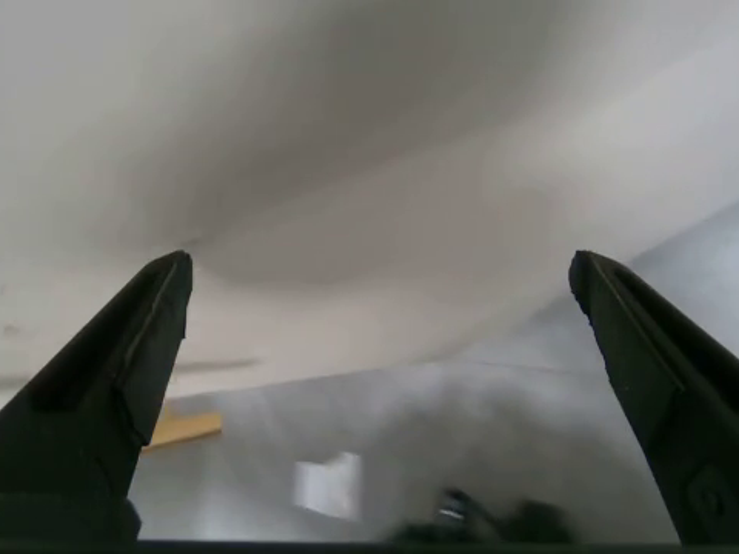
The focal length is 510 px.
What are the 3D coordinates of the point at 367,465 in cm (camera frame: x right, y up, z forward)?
(-0.5, -30.5, 81.9)

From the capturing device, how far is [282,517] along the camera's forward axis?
0.89 metres

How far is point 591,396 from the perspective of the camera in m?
0.68

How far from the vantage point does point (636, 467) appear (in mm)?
643

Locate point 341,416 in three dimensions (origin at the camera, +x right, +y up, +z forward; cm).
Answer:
(-4.9, -23.5, 85.3)

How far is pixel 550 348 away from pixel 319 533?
0.50 metres

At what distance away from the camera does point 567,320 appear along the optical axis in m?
0.70

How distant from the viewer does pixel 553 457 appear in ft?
2.26

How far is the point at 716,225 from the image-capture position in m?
0.63

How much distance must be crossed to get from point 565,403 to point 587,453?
0.07 meters

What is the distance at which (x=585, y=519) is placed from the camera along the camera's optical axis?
2.178 ft

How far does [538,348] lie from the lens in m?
0.72

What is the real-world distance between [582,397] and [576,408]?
0.055ft

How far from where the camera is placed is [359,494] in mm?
821

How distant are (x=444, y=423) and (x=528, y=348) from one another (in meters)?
0.17

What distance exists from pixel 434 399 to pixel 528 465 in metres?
0.16

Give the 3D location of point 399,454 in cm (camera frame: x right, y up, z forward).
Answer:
(4.6, -27.9, 79.5)
